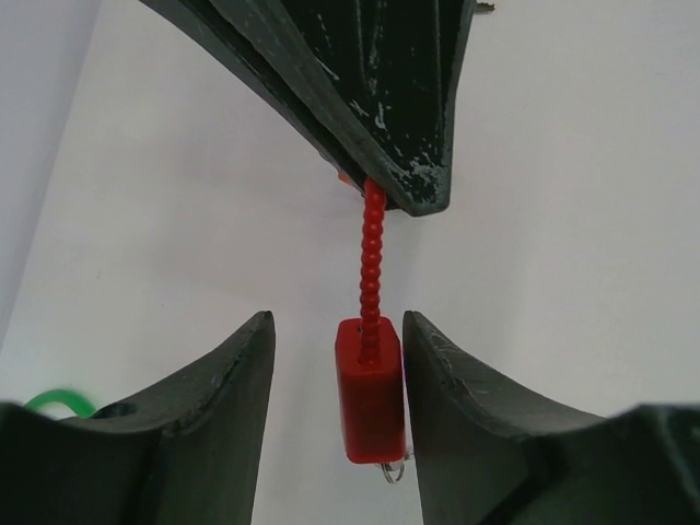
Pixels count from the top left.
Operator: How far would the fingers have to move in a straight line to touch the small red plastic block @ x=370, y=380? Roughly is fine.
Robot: It's 3cm.
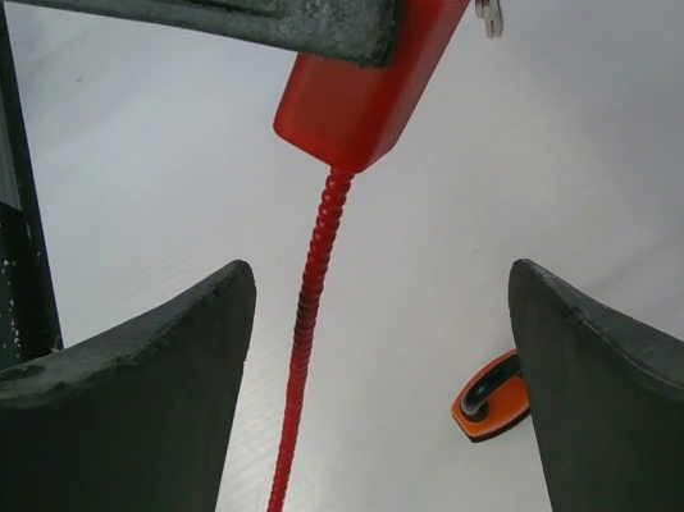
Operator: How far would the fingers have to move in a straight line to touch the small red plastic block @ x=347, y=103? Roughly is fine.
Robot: It's 8cm.
